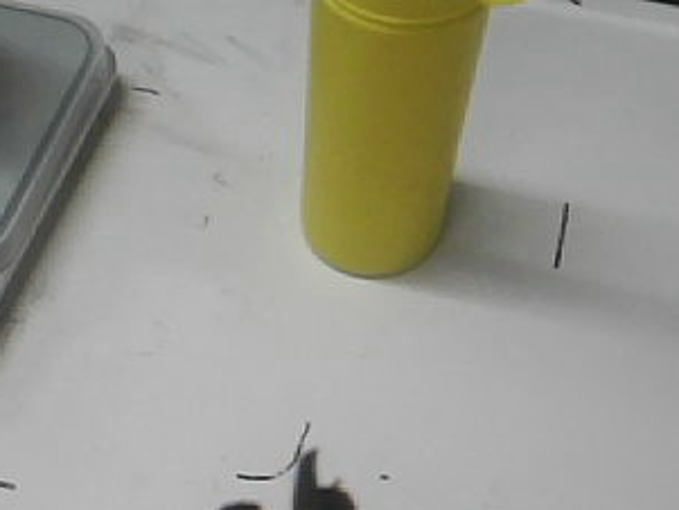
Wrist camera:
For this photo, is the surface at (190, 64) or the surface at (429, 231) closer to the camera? That's the surface at (429, 231).
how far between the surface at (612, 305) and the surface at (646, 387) Best guess: 1.6 inches.
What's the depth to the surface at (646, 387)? Its depth is about 18.1 inches.
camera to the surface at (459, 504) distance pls Approximately 16.6 inches.
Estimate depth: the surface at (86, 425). About 16.9 inches.
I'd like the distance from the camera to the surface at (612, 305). Roughly 19.0 inches from the viewpoint.
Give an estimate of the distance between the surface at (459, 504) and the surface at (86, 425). It's about 5.8 inches.
